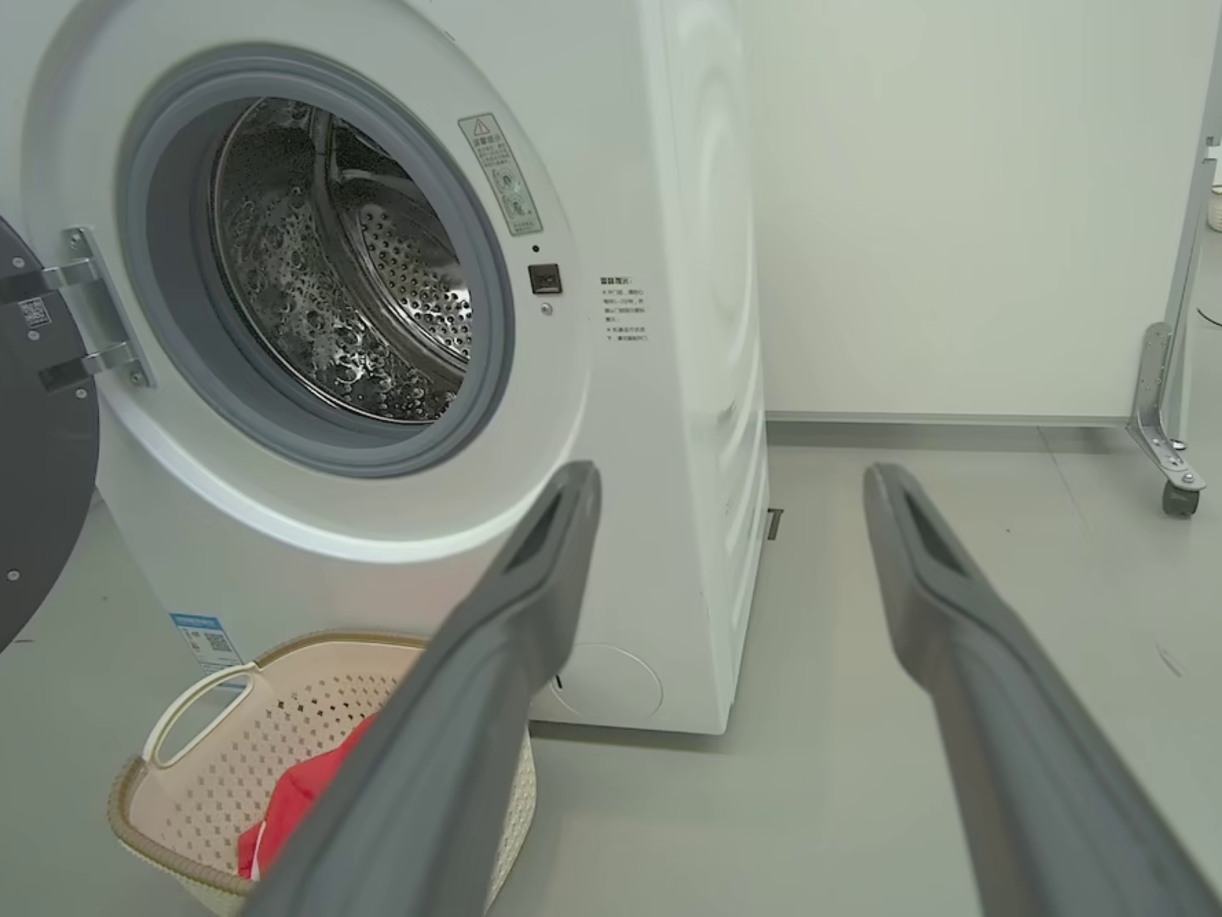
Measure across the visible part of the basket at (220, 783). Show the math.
Physical span ≈ 22.9 cm
Endpoints: (161, 867), (326, 633)
Apparent span = √((326 - 161)² + (867 - 633)²) = 286 px
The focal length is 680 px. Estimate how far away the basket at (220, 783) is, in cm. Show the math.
Distance from the camera = focal length · physical span / apparent span = 680 · 22.9 / 286 = 54.4 cm
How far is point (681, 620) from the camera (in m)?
0.585
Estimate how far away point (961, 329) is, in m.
1.038
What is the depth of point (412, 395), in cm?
68.7
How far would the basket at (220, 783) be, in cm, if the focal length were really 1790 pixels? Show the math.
Distance from the camera = focal length · physical span / apparent span = 1790 · 22.9 / 286 = 143.3 cm
